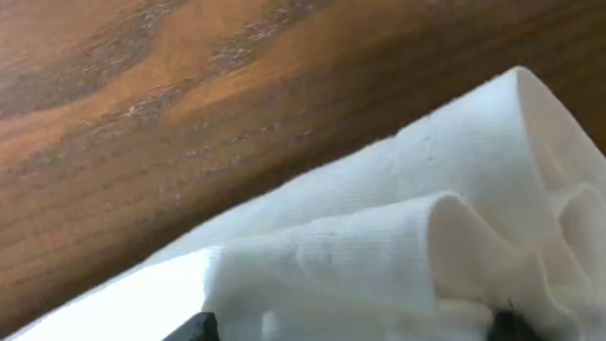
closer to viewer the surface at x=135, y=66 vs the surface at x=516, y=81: the surface at x=516, y=81
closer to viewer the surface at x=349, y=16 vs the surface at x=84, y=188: the surface at x=349, y=16
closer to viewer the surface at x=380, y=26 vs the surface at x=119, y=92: the surface at x=380, y=26
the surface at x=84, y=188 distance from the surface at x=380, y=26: 8.2 centimetres
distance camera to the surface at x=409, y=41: 10.5 centimetres
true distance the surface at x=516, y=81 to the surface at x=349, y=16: 3.8 centimetres
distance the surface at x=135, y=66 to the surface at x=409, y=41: 6.6 centimetres
